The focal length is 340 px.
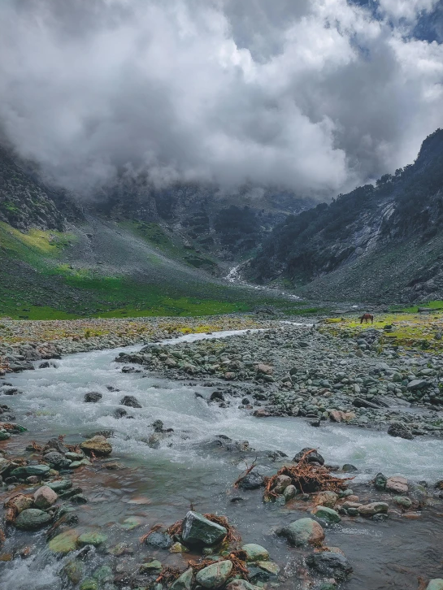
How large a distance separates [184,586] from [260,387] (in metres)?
15.7

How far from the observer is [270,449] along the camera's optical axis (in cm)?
1258

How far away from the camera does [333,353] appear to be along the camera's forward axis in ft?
99.6

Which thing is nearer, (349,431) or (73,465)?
(73,465)

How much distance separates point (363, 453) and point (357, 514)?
4.34 meters

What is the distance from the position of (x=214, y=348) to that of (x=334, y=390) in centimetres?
1616

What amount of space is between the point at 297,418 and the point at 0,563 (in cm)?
1232

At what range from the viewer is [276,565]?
6.65m

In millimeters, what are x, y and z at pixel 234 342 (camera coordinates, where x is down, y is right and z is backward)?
(5594, 1512, -39038)

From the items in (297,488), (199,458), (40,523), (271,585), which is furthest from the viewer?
(199,458)

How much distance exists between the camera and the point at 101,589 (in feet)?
20.1

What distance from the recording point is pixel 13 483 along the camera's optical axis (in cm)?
991

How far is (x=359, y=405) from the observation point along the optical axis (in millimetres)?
17422

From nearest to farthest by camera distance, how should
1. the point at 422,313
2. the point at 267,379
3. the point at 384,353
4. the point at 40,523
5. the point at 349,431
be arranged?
1. the point at 40,523
2. the point at 349,431
3. the point at 267,379
4. the point at 384,353
5. the point at 422,313

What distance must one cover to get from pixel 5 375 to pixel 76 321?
5226 cm

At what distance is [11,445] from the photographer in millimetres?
12588

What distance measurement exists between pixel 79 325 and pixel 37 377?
131 feet

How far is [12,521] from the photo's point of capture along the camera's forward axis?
26.5 ft

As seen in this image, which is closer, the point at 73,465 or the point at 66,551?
the point at 66,551

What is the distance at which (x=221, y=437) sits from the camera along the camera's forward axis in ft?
45.2

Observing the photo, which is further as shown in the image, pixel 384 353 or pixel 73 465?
pixel 384 353

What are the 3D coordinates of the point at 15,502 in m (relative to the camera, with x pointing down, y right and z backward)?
(5.28, -5.21, -8.55)

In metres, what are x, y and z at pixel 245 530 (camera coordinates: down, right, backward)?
(5.50, 0.57, -7.83)
